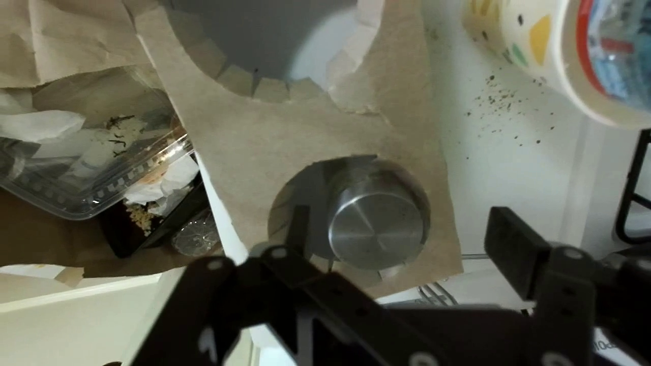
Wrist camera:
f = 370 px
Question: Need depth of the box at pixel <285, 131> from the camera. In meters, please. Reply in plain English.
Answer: The box at pixel <285, 131> appears at a camera distance of 0.163 m.

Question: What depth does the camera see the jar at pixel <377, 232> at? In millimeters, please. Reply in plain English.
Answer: The range from the camera to the jar at pixel <377, 232> is 175 mm.

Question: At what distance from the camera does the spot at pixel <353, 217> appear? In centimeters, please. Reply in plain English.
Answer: The spot at pixel <353, 217> appears at a camera distance of 17.1 cm.

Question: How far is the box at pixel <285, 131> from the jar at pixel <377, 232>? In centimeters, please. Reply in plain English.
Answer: Straight-line distance, the box at pixel <285, 131> to the jar at pixel <377, 232>: 6.3 cm.

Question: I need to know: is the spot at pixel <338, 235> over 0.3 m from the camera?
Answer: no

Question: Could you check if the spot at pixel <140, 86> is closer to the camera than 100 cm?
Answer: yes

